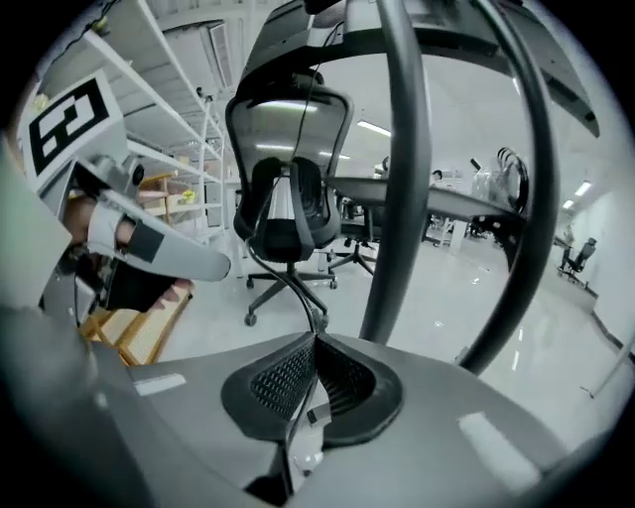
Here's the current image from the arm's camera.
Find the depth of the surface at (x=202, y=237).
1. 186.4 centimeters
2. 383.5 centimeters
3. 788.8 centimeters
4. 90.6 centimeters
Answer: 1.
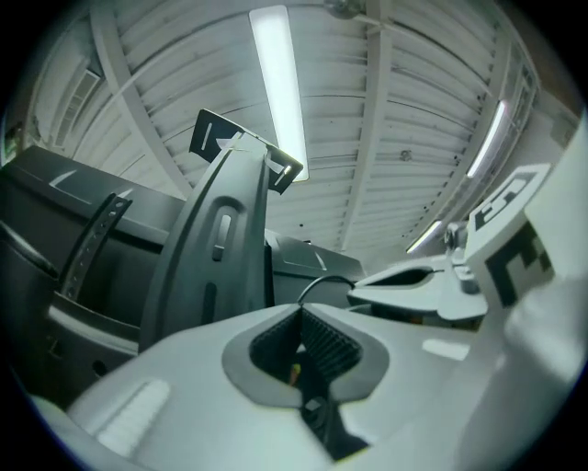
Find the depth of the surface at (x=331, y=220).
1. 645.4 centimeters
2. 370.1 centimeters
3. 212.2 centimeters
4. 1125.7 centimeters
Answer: 3.
